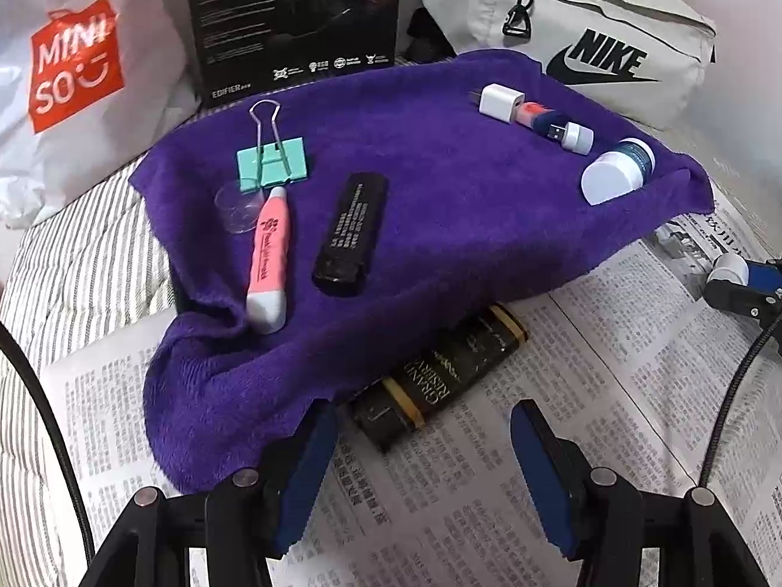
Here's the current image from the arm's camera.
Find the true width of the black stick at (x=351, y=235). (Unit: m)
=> approx. 0.023 m
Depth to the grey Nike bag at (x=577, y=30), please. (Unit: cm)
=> approx. 26.0 cm
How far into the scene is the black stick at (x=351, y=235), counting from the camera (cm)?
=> approx. 15.9 cm
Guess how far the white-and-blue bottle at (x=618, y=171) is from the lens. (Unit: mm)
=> approx. 181 mm
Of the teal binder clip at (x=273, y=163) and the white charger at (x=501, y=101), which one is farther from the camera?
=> the white charger
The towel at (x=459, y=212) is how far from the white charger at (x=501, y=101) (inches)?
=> approx. 5.3 in
